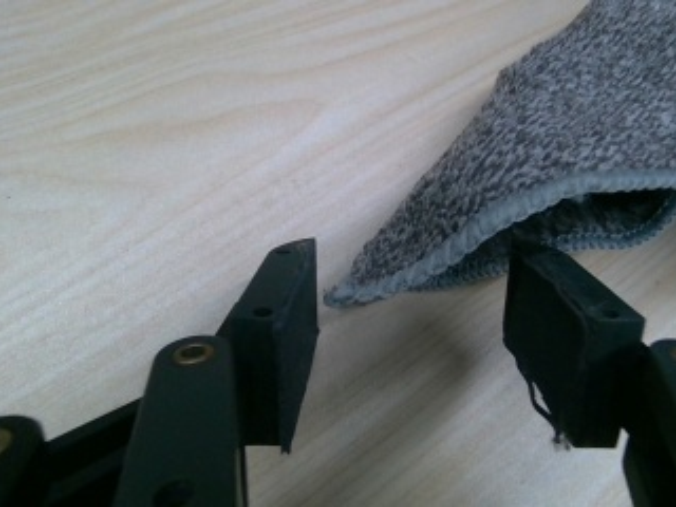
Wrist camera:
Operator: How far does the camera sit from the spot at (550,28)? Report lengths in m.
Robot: 0.173 m
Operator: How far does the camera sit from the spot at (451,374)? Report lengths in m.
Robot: 0.114 m
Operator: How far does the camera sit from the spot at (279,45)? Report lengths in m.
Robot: 0.158 m
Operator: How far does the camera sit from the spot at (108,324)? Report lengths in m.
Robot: 0.115 m
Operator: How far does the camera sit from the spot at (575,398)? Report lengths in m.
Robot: 0.069 m
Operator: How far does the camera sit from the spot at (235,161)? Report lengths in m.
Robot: 0.137 m
